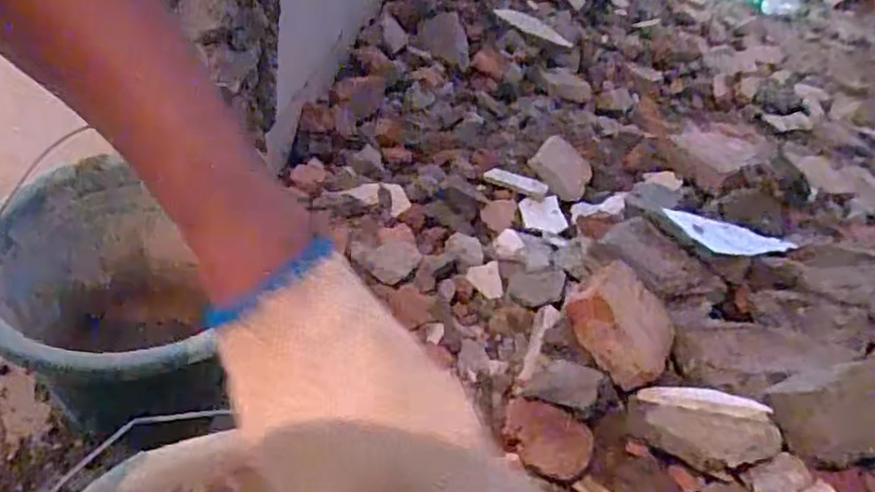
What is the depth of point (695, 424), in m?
0.467
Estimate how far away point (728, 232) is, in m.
0.684
